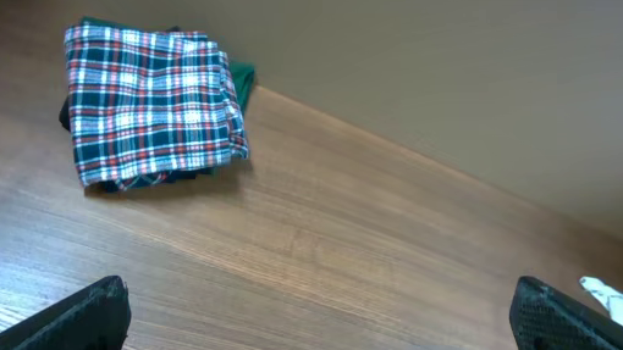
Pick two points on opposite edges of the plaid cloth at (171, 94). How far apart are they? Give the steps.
Actual size: about 22.8 cm
Opposite edges: (69, 111), (232, 84)
Apparent size = sqrt((232 - 69)^2 + (111 - 84)^2) = 165 px
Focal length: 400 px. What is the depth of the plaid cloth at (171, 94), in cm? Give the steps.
Distance = focal length * actual size / apparent size = 400 * 22.8 / 165 = 55.3 cm
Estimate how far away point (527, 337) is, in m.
0.09
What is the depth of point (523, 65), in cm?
64.1
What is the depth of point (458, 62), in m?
0.66
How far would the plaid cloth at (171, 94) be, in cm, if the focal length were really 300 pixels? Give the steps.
Distance = focal length * actual size / apparent size = 300 * 22.8 / 165 = 41.5 cm
